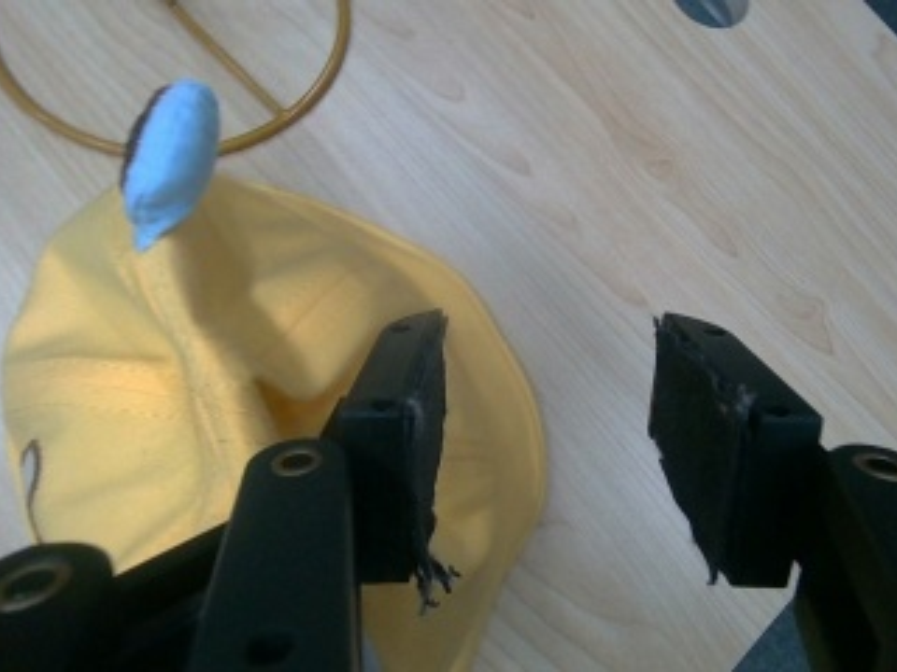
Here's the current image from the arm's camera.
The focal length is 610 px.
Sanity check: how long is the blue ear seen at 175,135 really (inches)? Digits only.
1.5
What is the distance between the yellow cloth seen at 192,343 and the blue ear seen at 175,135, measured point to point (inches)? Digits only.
1.8
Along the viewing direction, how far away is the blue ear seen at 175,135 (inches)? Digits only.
5.2
